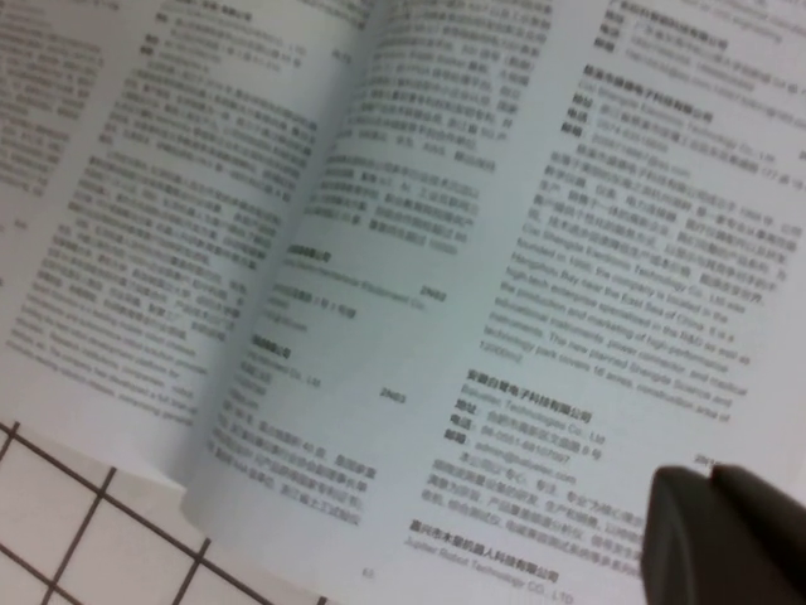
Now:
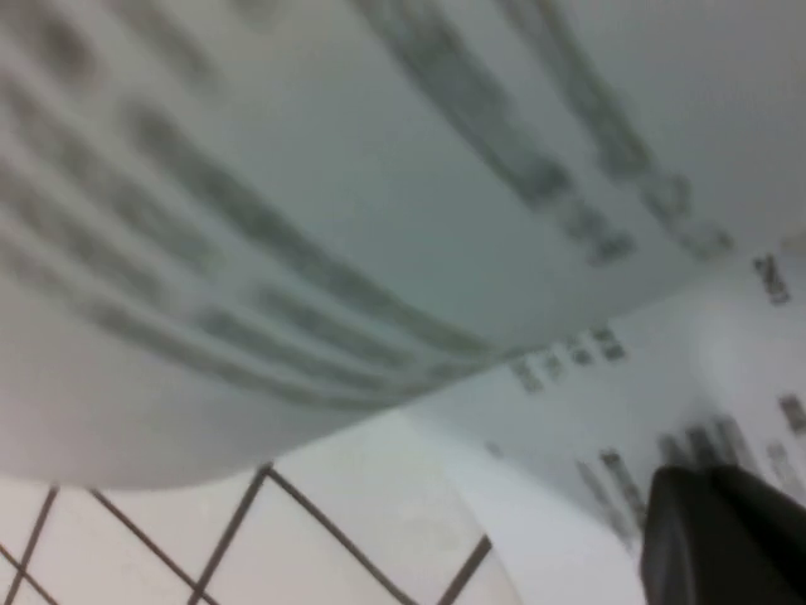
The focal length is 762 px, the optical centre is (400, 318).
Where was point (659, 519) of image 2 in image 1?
on the gripper
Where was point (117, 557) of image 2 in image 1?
out of view
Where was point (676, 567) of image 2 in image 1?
on the gripper
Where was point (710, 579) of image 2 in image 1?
on the gripper
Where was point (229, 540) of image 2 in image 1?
out of view
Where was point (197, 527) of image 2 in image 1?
out of view
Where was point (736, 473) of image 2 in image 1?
on the gripper
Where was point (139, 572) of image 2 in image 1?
out of view
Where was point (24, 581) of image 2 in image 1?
out of view
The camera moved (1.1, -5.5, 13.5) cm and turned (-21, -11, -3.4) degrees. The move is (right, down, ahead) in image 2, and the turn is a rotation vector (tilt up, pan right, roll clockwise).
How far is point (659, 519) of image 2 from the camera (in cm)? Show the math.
Match in image 1: it moves with the camera, so can't triangulate
Depth by eye ≈ 11.2 cm
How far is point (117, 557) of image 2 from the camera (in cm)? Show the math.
Match in image 1: out of view, so can't triangulate
Depth by eye ≈ 19.7 cm
